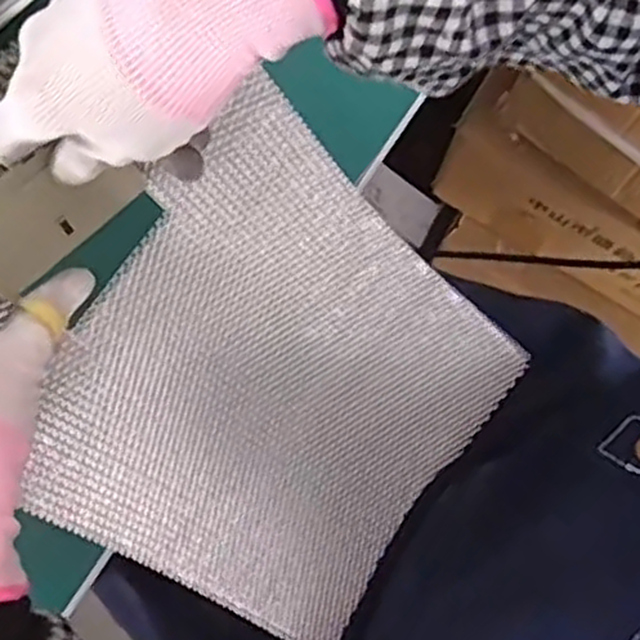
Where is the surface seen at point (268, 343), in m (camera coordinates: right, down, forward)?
(-0.031, 0.014, 0.493)

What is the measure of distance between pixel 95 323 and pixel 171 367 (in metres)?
0.060

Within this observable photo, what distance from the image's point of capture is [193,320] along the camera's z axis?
0.450 m

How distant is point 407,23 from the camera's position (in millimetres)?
273

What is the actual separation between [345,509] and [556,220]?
45.5cm

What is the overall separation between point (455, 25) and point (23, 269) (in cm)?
21.5

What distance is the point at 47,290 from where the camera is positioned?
37.1 cm

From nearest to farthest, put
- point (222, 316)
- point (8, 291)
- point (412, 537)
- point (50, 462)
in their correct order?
point (8, 291)
point (50, 462)
point (222, 316)
point (412, 537)

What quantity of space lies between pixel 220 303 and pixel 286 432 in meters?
0.106

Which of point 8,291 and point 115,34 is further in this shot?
point 8,291

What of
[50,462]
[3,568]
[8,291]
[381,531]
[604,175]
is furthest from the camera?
[604,175]

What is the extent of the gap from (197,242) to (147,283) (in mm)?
35

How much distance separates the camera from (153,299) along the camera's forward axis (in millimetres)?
427

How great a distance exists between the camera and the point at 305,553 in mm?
540

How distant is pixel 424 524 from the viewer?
1.675 ft

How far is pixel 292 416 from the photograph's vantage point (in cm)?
51.8

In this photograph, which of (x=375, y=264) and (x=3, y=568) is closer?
(x=3, y=568)

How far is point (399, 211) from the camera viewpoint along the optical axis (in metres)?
1.138

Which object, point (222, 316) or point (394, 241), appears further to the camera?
point (394, 241)

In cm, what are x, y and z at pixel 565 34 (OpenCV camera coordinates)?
(9.8, -11.4, 32.0)

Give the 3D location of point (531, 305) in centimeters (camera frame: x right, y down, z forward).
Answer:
(15.8, -1.1, 60.5)

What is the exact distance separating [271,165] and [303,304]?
0.098 metres

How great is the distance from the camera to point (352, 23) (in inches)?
10.53
